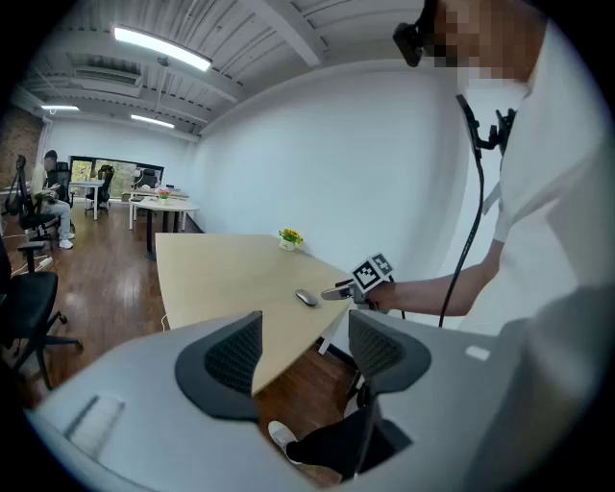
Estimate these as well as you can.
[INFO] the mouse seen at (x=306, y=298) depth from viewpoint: 0.564 meters.
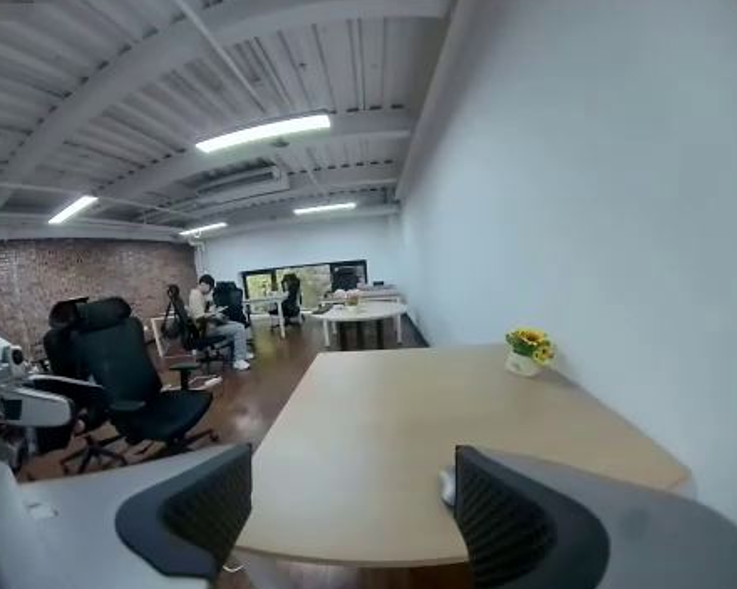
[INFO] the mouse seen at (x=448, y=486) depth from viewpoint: 0.386 meters.
